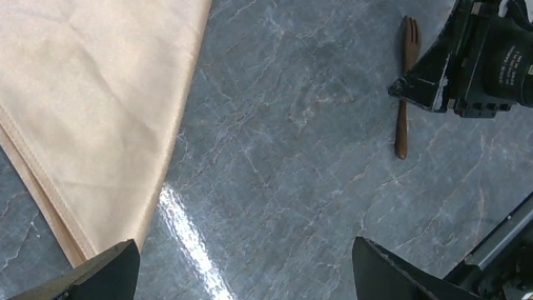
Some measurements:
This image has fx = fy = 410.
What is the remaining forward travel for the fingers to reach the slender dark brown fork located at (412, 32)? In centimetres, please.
The slender dark brown fork located at (412, 32) is 35.5 centimetres ahead.

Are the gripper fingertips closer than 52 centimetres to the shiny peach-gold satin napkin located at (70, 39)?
yes

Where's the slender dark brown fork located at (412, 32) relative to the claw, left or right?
Right!

